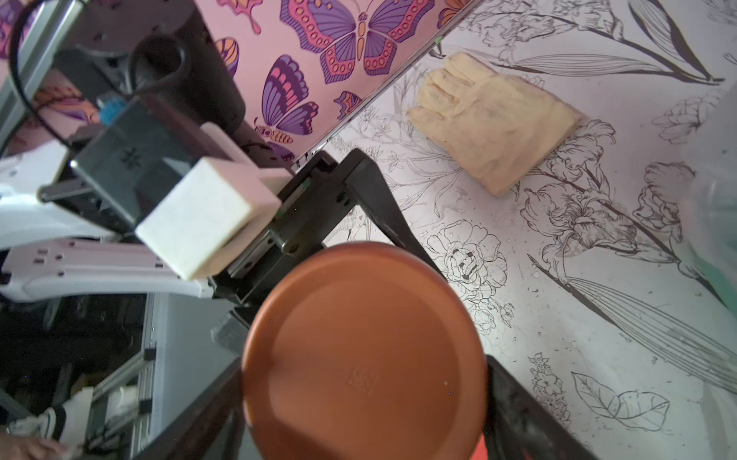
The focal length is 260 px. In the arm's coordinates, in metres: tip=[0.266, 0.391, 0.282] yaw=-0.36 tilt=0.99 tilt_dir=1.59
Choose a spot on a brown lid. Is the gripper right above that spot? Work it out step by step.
Brown lid: at (364, 365)
Spot straight below the gripper: (363, 373)
Offset right in the image: about 0.008 m
Offset up in the image: about 0.003 m
Image right, in the arm's axes = (cos(yaw), sin(yaw)) = (cos(-0.36), sin(-0.36)) = (0.936, -0.352)
Image up, in the arm's axes = (-sin(yaw), cos(yaw)) = (0.352, 0.936)
Move = offset right * image right + offset up * image up = 0.008 * (0.936, -0.352) + 0.003 * (0.352, 0.936) = (0.009, 0.000) m
Target = tip + move = (0.266, 0.391) + (0.009, 0.000) = (0.275, 0.391) m
Distance to move = sqrt(0.009^2 + 0.000^2) = 0.009 m
Lined up (within 0.02 m)? 0.009 < 0.02, so yes
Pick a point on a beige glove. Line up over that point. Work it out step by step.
Beige glove: at (495, 120)
Spot straight below the gripper: (363, 373)
Offset right in the image: about 0.081 m
Offset up in the image: about 0.293 m
Image right, in the arm's axes = (cos(yaw), sin(yaw)) = (cos(-0.36), sin(-0.36)) = (0.936, -0.352)
Image up, in the arm's axes = (-sin(yaw), cos(yaw)) = (0.352, 0.936)
Move = offset right * image right + offset up * image up = 0.081 * (0.936, -0.352) + 0.293 * (0.352, 0.936) = (0.179, 0.246) m
Target = tip + move = (0.266, 0.391) + (0.179, 0.246) = (0.445, 0.637) m
Distance to move = sqrt(0.179^2 + 0.246^2) = 0.304 m
Already lined up (within 0.02 m)? 0.304 >= 0.02, so no
